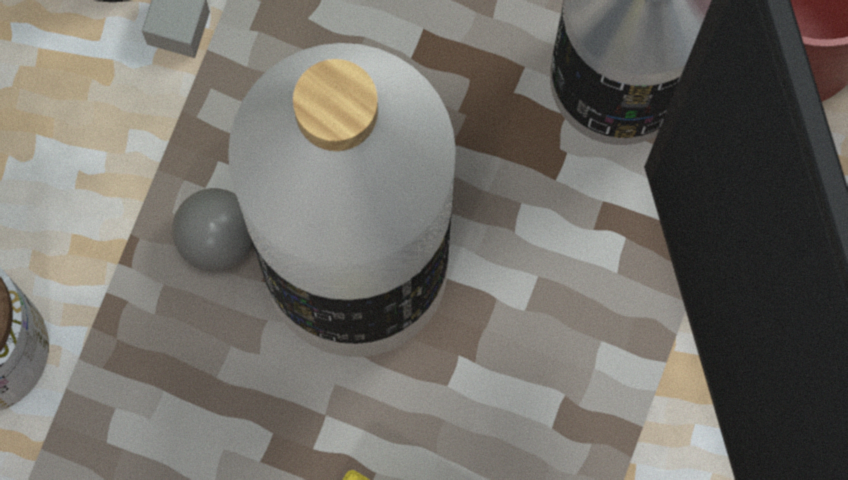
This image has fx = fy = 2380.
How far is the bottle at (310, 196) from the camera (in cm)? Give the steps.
Real size: about 8.7 cm
Opposite edges: (235, 192), (451, 206)
Size in the image = sqrt((451 - 235)^2 + (206 - 192)^2) = 216 px
Depth = focal length * real size / size in the image = 2380 * 8.7 / 216 = 95.9 cm
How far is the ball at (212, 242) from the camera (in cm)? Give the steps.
Real size: about 3.9 cm
Opposite edges: (196, 192), (222, 270)
Size in the image = sqrt((222 - 196)^2 + (270 - 192)^2) = 82 px
Depth = focal length * real size / size in the image = 2380 * 3.9 / 82 = 113.2 cm
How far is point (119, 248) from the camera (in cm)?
115.2
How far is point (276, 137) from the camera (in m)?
0.88
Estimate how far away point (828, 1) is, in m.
1.17
